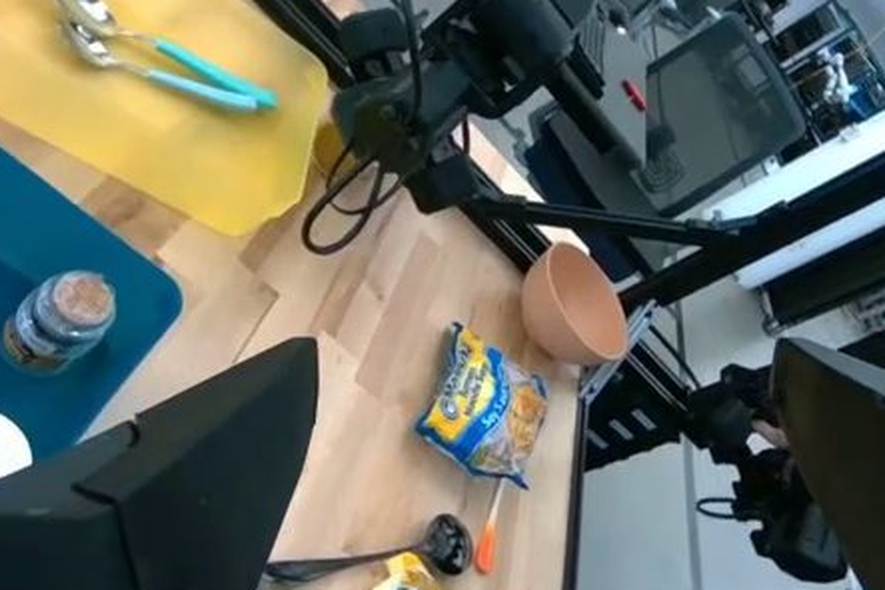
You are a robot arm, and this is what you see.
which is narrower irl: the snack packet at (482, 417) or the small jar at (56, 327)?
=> small jar
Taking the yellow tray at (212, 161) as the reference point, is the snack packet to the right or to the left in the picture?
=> right
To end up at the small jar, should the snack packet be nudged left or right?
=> left
